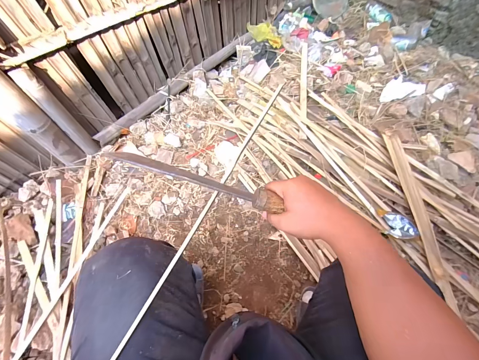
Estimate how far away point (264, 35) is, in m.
1.137
